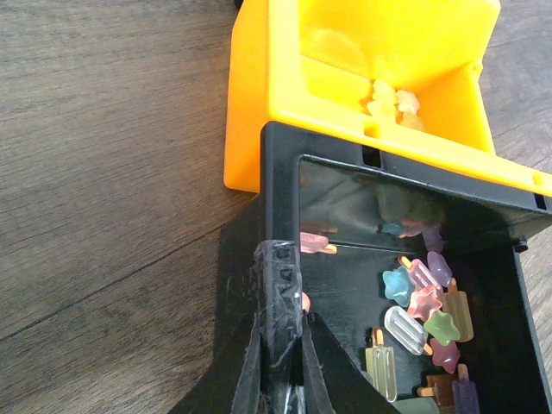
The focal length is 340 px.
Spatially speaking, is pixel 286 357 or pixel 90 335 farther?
pixel 90 335

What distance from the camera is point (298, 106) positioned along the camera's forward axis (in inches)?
3.86

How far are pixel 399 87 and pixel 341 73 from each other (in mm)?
47

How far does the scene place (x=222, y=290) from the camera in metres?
0.134

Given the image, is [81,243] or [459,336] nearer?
[81,243]

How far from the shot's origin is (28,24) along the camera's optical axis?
0.490 ft

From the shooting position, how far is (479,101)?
21.0 cm

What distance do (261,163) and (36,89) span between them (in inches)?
4.63

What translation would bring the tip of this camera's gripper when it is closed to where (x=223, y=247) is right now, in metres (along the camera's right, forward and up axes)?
(-0.024, 0.046, 0.019)

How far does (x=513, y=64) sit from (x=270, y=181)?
416 mm

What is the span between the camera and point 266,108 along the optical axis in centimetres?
9.5

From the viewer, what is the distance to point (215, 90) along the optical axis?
0.601 feet

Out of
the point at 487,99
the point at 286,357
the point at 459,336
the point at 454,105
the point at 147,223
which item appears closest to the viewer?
the point at 286,357

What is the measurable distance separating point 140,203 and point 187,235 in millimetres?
25

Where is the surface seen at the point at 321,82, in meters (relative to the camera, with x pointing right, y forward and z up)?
(0.026, 0.212, 0.080)

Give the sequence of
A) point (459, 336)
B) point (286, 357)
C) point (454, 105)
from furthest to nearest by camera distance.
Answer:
point (454, 105) → point (459, 336) → point (286, 357)

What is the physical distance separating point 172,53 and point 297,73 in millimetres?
106

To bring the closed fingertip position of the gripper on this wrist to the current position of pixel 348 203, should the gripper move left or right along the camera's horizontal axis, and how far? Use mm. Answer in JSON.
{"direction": "right", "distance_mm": 26}

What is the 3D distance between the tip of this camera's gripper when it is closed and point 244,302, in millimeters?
17

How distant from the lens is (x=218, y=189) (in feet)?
0.544

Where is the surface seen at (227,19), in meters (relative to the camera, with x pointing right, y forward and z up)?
(-0.032, 0.203, 0.115)

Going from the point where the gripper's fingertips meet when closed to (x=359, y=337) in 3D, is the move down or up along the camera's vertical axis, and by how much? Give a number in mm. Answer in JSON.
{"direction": "down", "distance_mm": 31}

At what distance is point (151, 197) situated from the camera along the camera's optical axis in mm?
150

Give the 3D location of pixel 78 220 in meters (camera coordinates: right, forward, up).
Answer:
(-0.080, 0.134, -0.004)

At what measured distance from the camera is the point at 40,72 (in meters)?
0.145

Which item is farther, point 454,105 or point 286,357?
point 454,105

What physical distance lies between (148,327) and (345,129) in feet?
0.346
